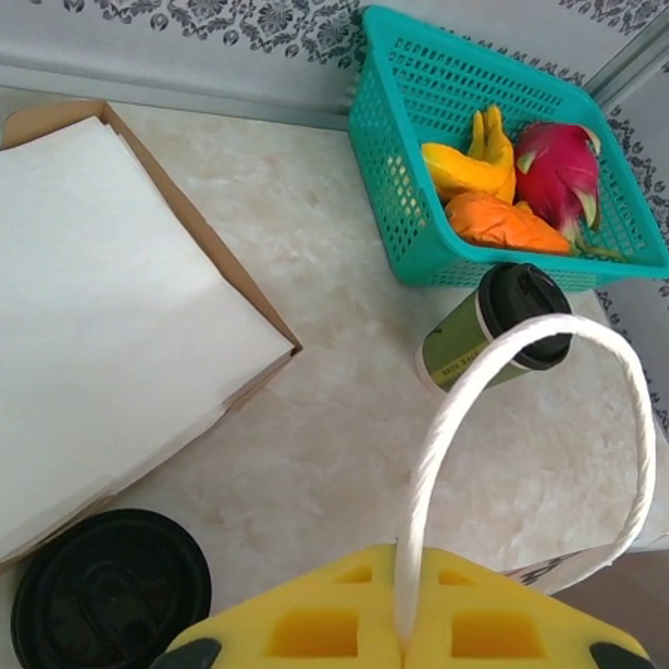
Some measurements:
With only the camera's flash lighting them and equally reflective surfaces, which should I tell someone will look brighter, the black lid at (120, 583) or the white handle?
1: the black lid 2: the white handle
2
Should the photographer's focus distance for the white handle be set nearer or farther compared with that for the black lid?
1: nearer 2: farther
1
Suppose the robot wants the black lid to leave its view as fast as possible. Should it rotate the camera right or left?
1: left 2: right
2
If the white handle were nudged slightly to the right in the image, would the gap between it and the black lid in the photo shrink?
1: yes 2: no
2
